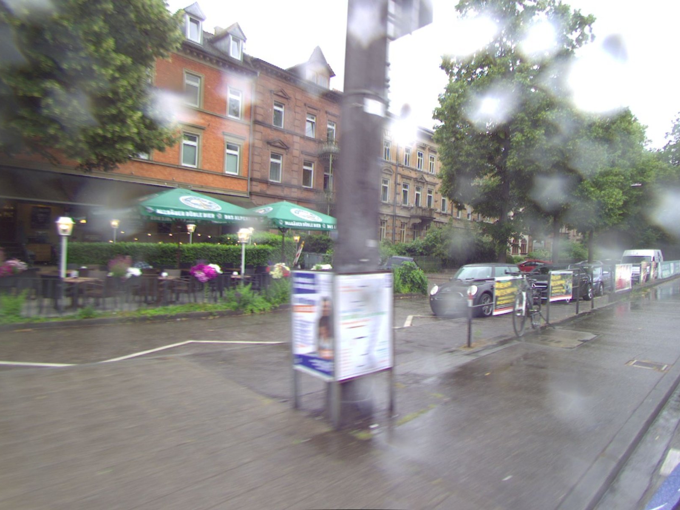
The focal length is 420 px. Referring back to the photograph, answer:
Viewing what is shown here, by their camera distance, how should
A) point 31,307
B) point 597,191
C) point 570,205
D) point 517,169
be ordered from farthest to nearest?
point 517,169 → point 570,205 → point 597,191 → point 31,307

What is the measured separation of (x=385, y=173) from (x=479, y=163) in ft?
48.6

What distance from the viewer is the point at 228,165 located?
27056mm

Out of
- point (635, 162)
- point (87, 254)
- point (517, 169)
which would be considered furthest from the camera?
point (635, 162)

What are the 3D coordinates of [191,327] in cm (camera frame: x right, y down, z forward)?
(-374, 176, 1087)

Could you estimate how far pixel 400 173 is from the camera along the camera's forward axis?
128 ft

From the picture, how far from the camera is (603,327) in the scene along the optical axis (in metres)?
7.56

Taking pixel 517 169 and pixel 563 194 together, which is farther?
pixel 517 169

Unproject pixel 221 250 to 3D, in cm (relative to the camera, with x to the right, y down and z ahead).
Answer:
(-519, -21, 1874)

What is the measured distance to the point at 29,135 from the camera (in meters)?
11.8

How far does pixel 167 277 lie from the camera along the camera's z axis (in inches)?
427

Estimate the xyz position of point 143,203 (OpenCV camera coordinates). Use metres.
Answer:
(-5.06, -1.29, 11.10)

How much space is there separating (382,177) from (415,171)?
4953 mm

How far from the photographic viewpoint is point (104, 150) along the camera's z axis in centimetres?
1223

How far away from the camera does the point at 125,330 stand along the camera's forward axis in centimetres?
858

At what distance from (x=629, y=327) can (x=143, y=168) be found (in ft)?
75.7

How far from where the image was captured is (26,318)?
8995 mm

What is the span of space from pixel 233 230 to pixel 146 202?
16847 millimetres

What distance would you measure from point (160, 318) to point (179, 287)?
1560mm

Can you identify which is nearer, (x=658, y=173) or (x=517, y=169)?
(x=517, y=169)

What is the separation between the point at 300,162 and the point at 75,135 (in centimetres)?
1966

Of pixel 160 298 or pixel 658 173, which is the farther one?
pixel 658 173

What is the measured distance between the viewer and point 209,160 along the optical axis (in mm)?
25825
